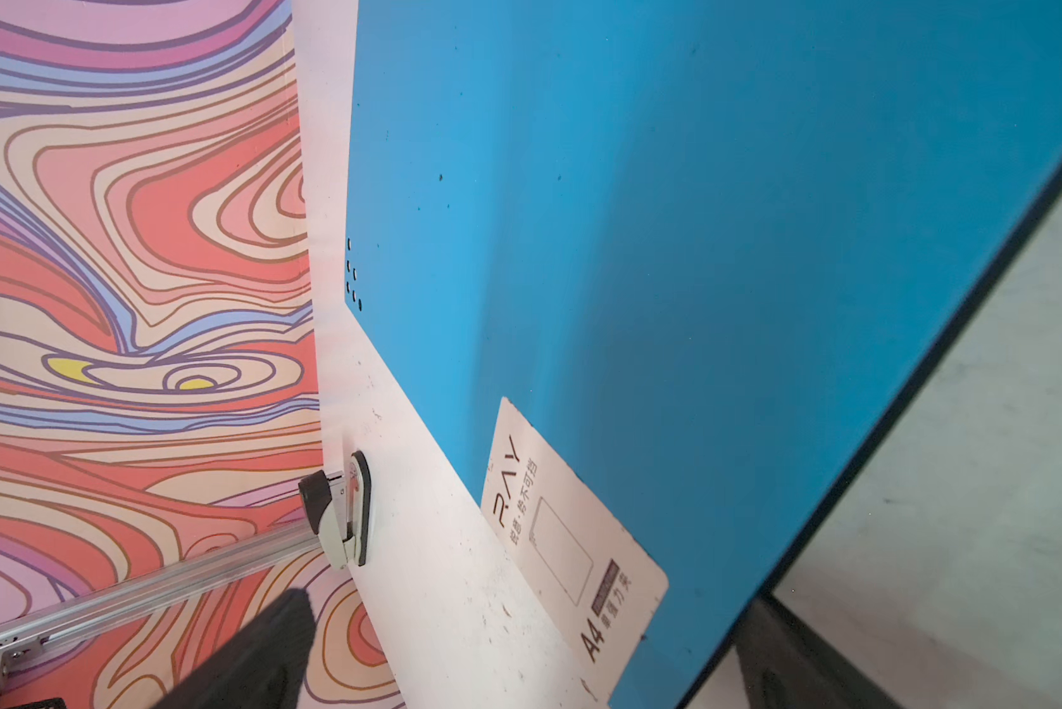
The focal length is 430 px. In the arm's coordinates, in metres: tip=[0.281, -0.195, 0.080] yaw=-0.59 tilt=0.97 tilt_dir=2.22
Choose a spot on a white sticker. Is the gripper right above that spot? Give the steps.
White sticker: pixel (585, 566)
Going straight down, the gripper lands at: (625, 554)
Offset right in the picture ≈ -0.015 m
Offset up in the picture ≈ -0.011 m
Picture right, in the arm's axes = (cos(yaw), sin(yaw)) = (cos(-0.59), sin(-0.59)) = (0.831, -0.556)
Picture up, in the arm's axes = (-sin(yaw), cos(yaw)) = (0.556, 0.831)
Move = offset right * picture right + offset up * picture up = -0.015 * (0.831, -0.556) + (-0.011) * (0.556, 0.831) = (-0.019, -0.001) m
Goal = tip + move = (0.281, -0.195) + (-0.019, -0.001) = (0.262, -0.196) m
Distance to move = sqrt((-0.019)^2 + (-0.001)^2) = 0.019 m
Lined up (within 0.02 m)? 0.019 < 0.02, so yes
